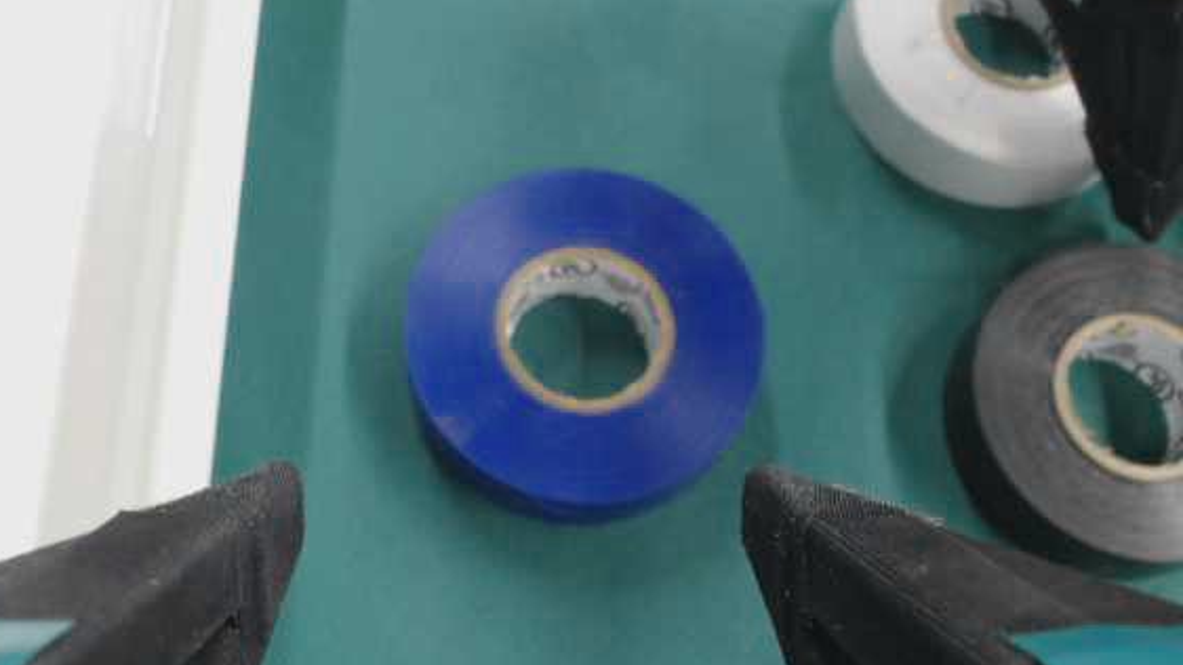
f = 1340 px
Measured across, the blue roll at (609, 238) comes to 72 mm.
